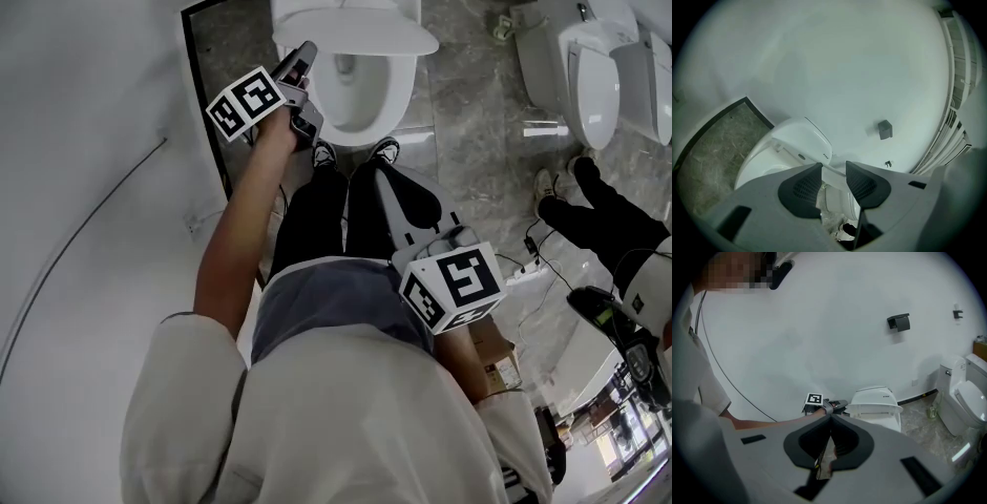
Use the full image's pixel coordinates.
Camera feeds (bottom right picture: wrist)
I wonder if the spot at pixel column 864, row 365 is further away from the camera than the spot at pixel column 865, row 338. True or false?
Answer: true
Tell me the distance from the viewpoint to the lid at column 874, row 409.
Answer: about 0.565 metres
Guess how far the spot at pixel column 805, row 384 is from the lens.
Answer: about 0.873 metres
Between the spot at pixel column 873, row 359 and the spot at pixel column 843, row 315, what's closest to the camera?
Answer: the spot at pixel column 843, row 315
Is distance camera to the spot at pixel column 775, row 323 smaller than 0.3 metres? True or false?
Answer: false
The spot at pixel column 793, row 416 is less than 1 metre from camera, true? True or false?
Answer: true
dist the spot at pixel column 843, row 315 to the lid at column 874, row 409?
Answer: about 0.875 metres
